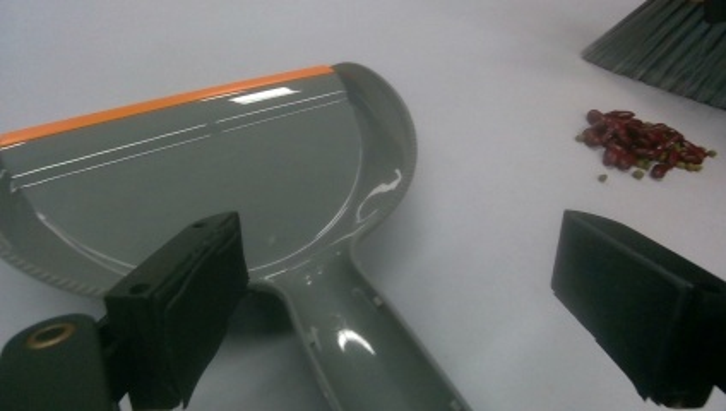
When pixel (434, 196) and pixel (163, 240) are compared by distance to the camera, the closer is pixel (163, 240).
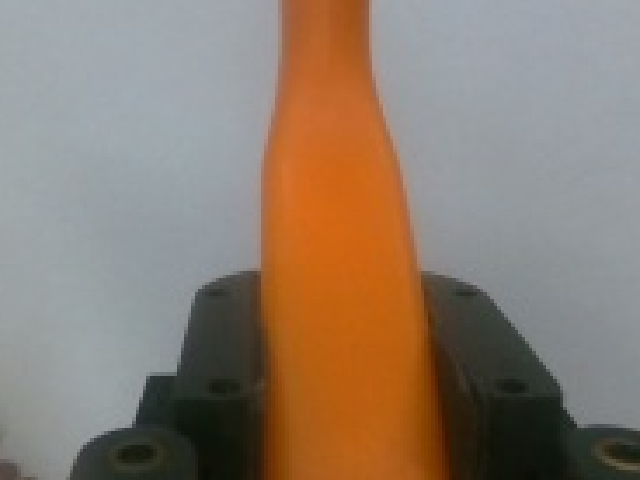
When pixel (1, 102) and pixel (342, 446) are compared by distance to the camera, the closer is pixel (342, 446).
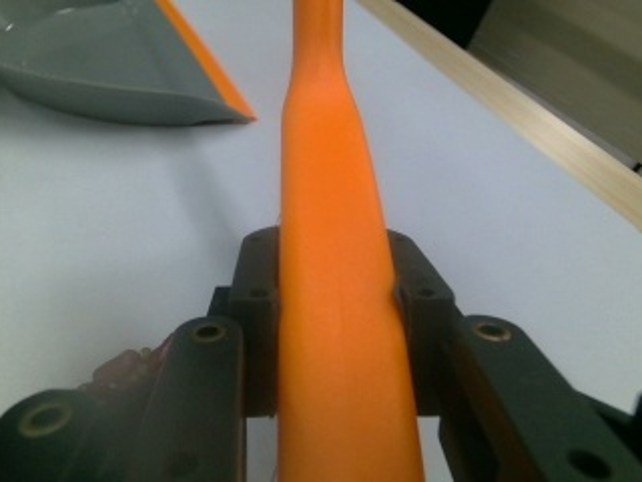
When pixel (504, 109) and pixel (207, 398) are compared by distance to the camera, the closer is pixel (207, 398).
